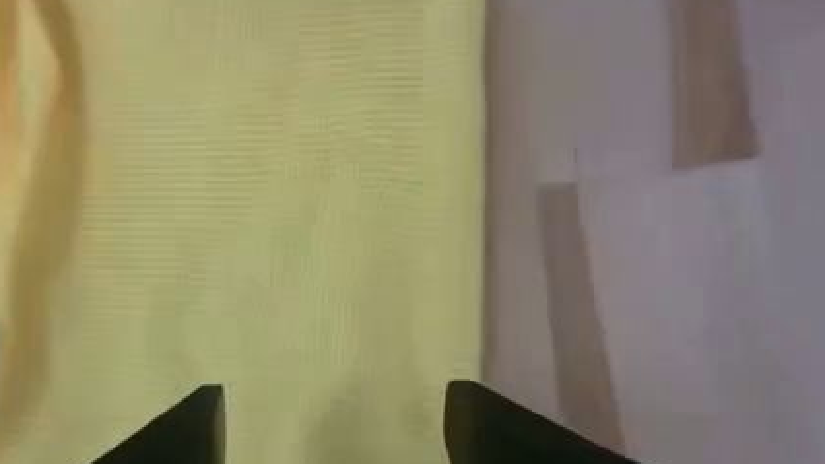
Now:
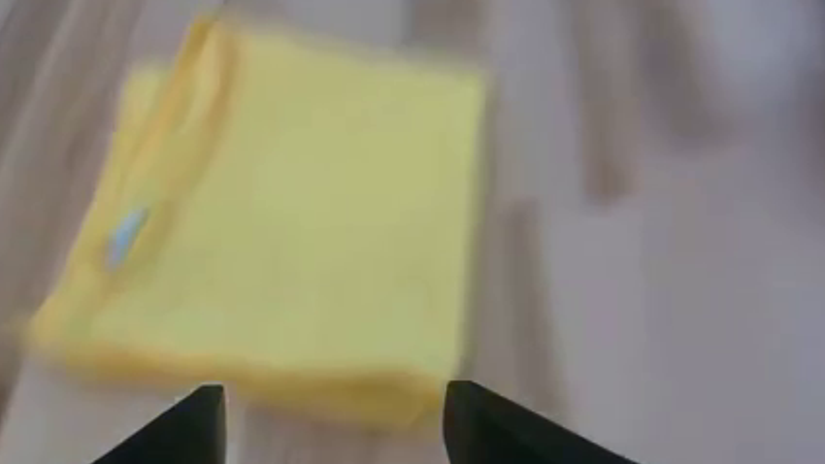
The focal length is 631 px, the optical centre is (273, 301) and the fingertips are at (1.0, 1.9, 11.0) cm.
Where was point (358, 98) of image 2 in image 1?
[266, 41]
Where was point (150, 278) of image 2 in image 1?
[34, 429]
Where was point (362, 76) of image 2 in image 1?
out of view
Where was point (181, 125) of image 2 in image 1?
[20, 153]
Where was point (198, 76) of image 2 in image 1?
[24, 62]
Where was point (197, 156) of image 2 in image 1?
[52, 206]
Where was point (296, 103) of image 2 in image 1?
[175, 75]
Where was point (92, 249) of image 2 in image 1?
out of view
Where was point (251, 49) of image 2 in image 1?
out of view
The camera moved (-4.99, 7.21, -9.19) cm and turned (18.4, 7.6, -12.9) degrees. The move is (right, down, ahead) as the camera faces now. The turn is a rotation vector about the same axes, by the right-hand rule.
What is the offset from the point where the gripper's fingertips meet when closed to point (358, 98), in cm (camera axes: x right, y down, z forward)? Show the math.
Same point in image 1: (266, 41)
Lens distortion: small
With the camera's turn undone = (266, 41) rotated by (-18.4, -7.6, 12.9) degrees = (218, 250)
Disparity in y = 250 − 98 = 152 px
Pixels from centre = 250 − 301 = -51 px
Depth = (focal length × move down − pixels from centre × move ahead) / disparity = (631 × 7.21 − (-51) × (-9.19)) / 152 = (4549.51 − 468.69) / 152 = 4080.82 / 152 = 26.8 cm
Right of the camera = (x − centre x) × depth / focal length = (358 − 273) × 26.8 / 631 = 3.6 cm
Down from the camera = (y − centre y) × depth / focal length = (98 − 301) × 26.8 / 631 = -8.6 cm
From the fingertips = (right, down, depth) − fingertips = (3.6, -8.6, 26.8) − (1.0, 1.9, 11.0) = (2.6, -10.5, 15.8) cm
Between the fingers? no
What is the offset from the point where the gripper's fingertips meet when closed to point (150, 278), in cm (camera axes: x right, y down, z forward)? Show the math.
Same point in image 1: (34, 429)
Lens distortion: small
With the camera's turn undone = (34, 429) rotated by (-18.4, -7.6, 12.9) degrees = (-156, 597)
Disparity in y = 597 − 278 = 319 px
Pixels from centre = 597 − 301 = 296 px
Depth = (focal length × move down − pixels from centre × move ahead) / disparity = (631 × 7.21 − 296 × (-9.19)) / 319 = (4549.51 − (-2720.24)) / 319 = 7269.75 / 319 = 22.8 cm
Right of the camera = (x − centre x) × depth / focal length = (150 − 273) × 22.8 / 631 = -4.4 cm
Down from the camera = (y − centre y) × depth / focal length = (278 − 301) × 22.8 / 631 = -0.8 cm
From the fingertips = (right, down, depth) − fingertips = (-4.4, -0.8, 22.8) − (1.0, 1.9, 11.0) = (-5.4, -2.7, 11.8) cm
Between the fingers? no
